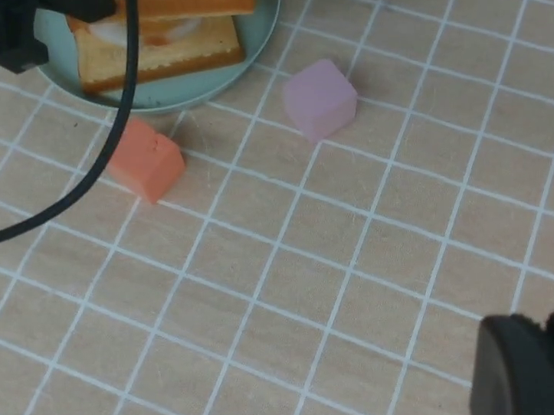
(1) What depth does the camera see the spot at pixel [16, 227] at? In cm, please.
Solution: 43.5
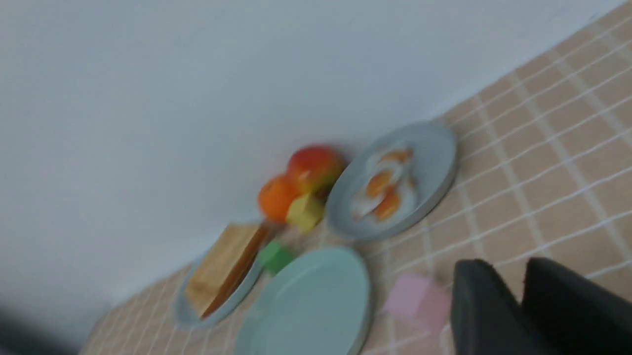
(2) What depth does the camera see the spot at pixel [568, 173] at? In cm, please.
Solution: 37.7
